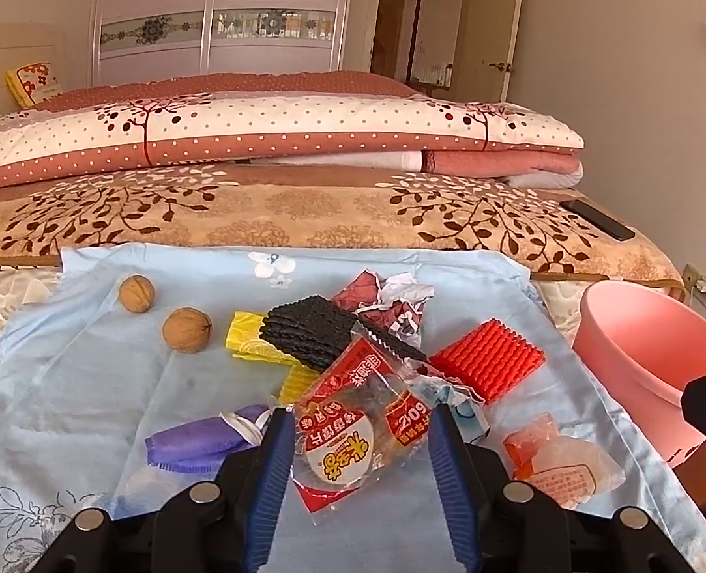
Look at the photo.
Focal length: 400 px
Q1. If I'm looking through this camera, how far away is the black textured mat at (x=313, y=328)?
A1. Maybe 23.9 cm.

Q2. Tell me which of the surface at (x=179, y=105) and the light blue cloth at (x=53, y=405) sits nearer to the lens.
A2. The light blue cloth at (x=53, y=405) is closest.

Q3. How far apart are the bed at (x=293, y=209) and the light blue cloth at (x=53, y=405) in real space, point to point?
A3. That's roughly 38.7 cm.

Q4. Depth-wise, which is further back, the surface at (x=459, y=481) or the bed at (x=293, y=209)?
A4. The bed at (x=293, y=209) is further away.

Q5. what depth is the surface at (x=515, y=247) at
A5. 53.5 cm or so.

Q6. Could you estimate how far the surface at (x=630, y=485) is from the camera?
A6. Depth: 19.7 cm.

